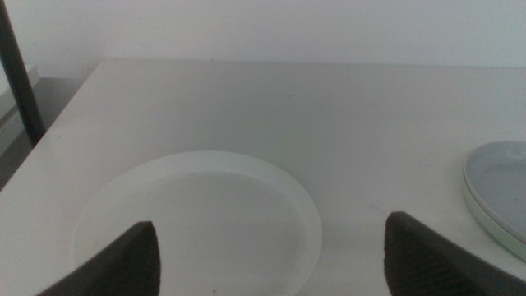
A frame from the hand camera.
Query: how far to the dark post from gripper tips in each direction
(Unit: m) Use a full sentence.
Result: Reaching the dark post means the fingers travel 0.253 metres to the left, 0.029 metres up and 0.278 metres forward.
